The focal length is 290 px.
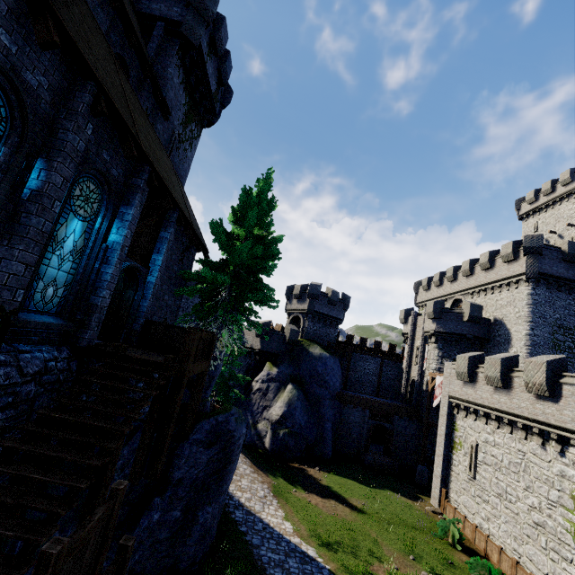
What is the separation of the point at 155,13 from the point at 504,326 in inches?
1401

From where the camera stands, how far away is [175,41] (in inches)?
639

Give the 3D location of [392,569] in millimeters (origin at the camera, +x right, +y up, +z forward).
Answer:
(4693, -12629, 12891)

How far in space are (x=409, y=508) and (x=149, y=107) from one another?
29.3 meters

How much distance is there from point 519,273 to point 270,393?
26001 mm

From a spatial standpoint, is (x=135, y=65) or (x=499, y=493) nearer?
(x=135, y=65)

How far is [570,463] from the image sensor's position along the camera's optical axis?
13789mm

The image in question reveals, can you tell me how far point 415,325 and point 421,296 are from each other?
9426 mm

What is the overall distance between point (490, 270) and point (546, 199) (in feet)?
66.7

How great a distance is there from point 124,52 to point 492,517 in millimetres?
30662

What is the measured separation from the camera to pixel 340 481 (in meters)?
22.5

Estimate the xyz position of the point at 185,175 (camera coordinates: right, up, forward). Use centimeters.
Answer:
(-728, 798, 2052)

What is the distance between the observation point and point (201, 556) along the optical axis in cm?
1133

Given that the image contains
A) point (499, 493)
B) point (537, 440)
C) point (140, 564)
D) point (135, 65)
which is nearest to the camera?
point (140, 564)

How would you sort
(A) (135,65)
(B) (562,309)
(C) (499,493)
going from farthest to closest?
1. (B) (562,309)
2. (C) (499,493)
3. (A) (135,65)

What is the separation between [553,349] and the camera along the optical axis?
2436cm

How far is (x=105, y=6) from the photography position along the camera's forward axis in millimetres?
10141

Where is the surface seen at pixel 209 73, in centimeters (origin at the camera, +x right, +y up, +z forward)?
(-519, 1430, 1919)

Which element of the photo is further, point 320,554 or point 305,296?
point 305,296

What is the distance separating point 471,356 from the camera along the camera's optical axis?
21.0 meters

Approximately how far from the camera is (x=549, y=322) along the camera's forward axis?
24.8m

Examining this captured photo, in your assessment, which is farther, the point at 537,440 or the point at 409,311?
the point at 409,311

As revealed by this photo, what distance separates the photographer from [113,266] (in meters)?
8.55
